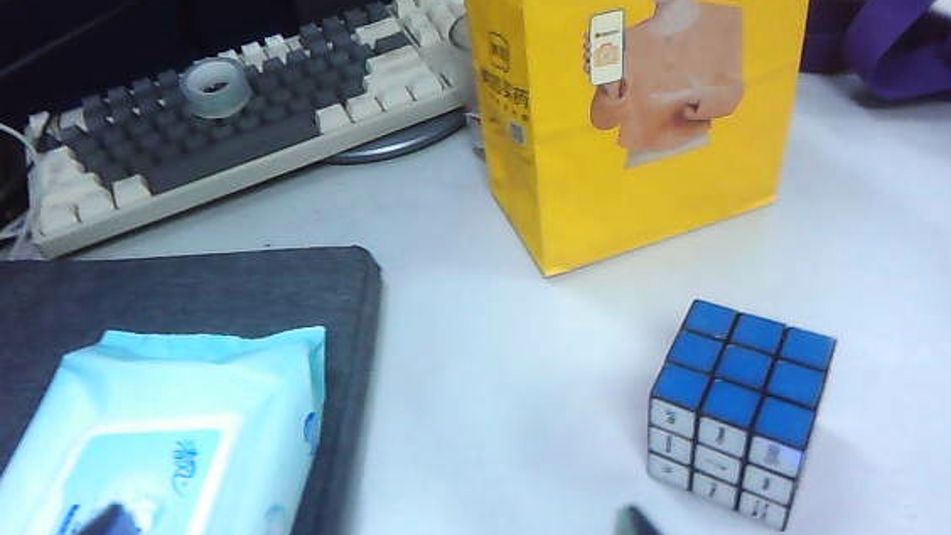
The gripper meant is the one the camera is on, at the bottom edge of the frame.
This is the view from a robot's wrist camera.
**Tool tip moves 70 millimeters along its heading. Still short of the cube at x=739, y=412 afterwards?
Options: No | Yes**
Yes

**Are my finger tips less than 500 millimeters off from the bag at x=634, y=24?
Options: Yes | No**
Yes

**L/R offset to the cube at x=739, y=412 from the tips?
Options: 118 millimeters left | 118 millimeters right**
118 millimeters right

